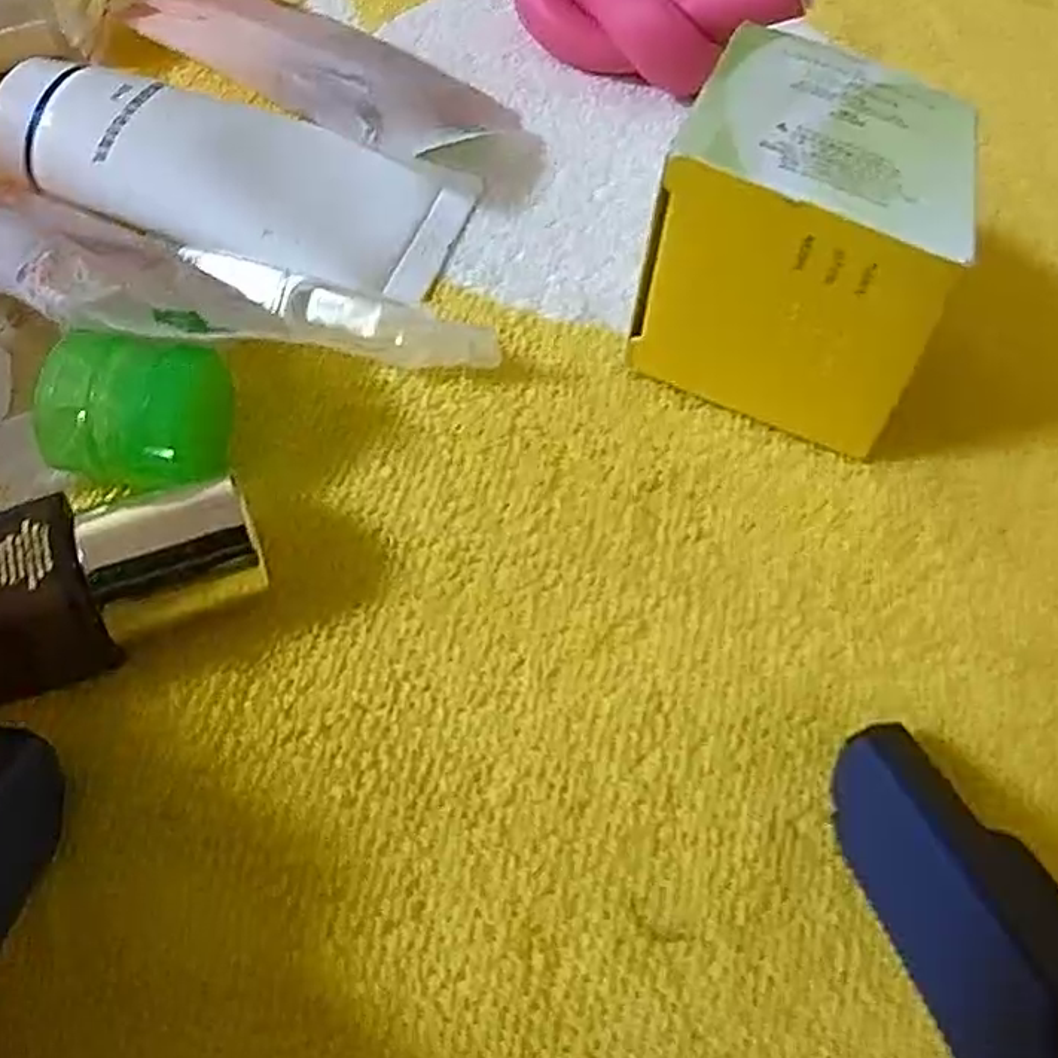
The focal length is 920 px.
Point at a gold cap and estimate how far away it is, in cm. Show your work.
Pixel: (176, 557)
Endpoints: (148, 496), (192, 616)
Size in the image = sqrt((192 - 148)^2 + (616 - 496)^2) = 128 px
True size ≈ 1.6 cm
Distance from the camera = focal length * true size / size in the image = 920 * 1.6 / 128 = 11.5 cm
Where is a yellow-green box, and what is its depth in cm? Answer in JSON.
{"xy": [813, 226], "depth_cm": 10.9}
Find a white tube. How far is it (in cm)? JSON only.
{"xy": [209, 173], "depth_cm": 15.7}
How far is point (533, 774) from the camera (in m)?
0.110
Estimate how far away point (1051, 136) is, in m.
0.198
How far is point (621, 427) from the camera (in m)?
0.141
